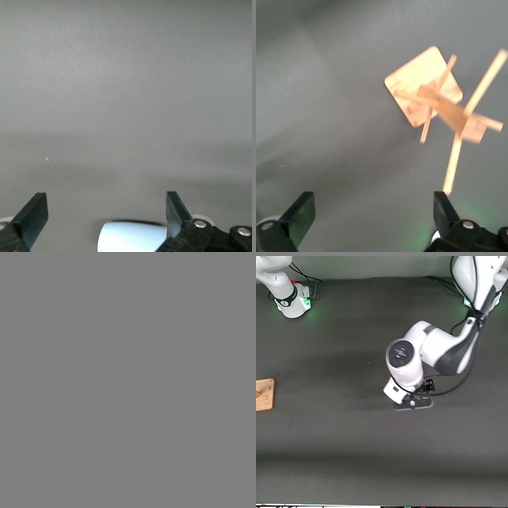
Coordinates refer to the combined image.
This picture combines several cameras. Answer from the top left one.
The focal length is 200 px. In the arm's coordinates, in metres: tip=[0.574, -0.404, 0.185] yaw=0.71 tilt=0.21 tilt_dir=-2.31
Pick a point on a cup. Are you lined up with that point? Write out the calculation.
Cup: at (131, 237)
Spot straight below the gripper: (137, 151)
Offset right in the picture ≈ -0.004 m
Offset up in the picture ≈ -0.131 m
Picture right, in the arm's axes = (cos(yaw), sin(yaw)) = (cos(0.71), sin(0.71)) = (0.758, 0.652)
Picture up, in the arm's axes = (-sin(yaw), cos(yaw)) = (-0.652, 0.758)
Move = offset right · picture right + offset up · picture up = -0.004 · (0.758, 0.652) + (-0.131) · (-0.652, 0.758) = (0.082, -0.102) m
Goal = tip + move = (0.574, -0.404) + (0.082, -0.102) = (0.656, -0.506) m
Length of the move = √(0.082² + (-0.102)²) = 0.131 m
Lined up (within 0.02 m)? 0.131 ≥ 0.02, so no
